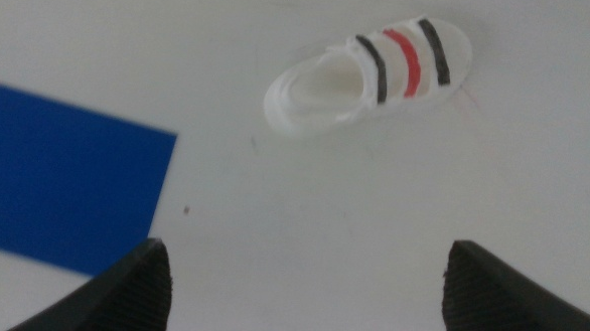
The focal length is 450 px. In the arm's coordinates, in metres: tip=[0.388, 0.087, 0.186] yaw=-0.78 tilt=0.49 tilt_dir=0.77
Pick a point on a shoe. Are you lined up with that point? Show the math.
Shoe: at (375, 74)
Spot straight below the gripper: (290, 241)
Offset right in the picture ≈ 0.044 m
Offset up in the picture ≈ 0.090 m
Picture right, in the arm's axes = (cos(yaw), sin(yaw)) = (cos(-0.78), sin(-0.78)) = (0.711, -0.703)
Picture up, in the arm's axes = (-sin(yaw), cos(yaw)) = (0.703, 0.711)
Move = offset right × picture right + offset up × picture up = 0.044 × (0.711, -0.703) + 0.090 × (0.703, 0.711) = (0.095, 0.033) m
New position = tip + move = (0.388, 0.087) + (0.095, 0.033) = (0.483, 0.120) m
Length of the move = √(0.095² + 0.033²) = 0.101 m
Lined up (within 0.02 m)? 0.101 ≥ 0.02, so no
